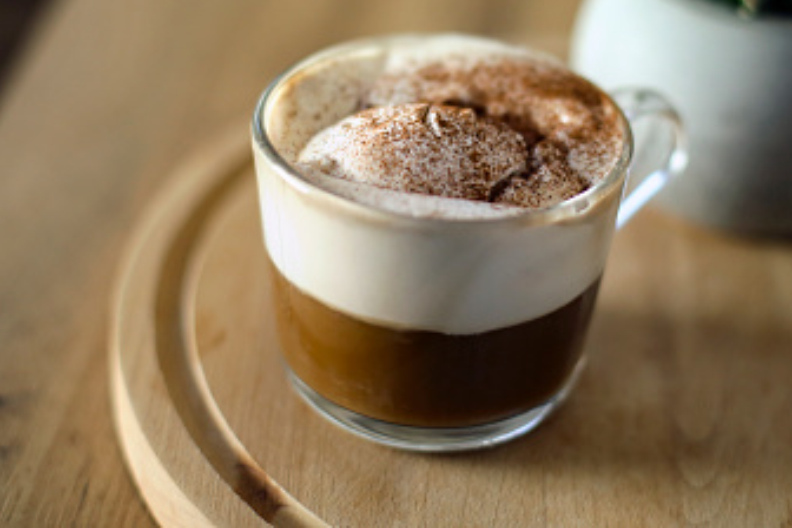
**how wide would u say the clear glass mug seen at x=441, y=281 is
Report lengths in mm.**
98

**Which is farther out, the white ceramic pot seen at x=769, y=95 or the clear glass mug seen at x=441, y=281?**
white ceramic pot

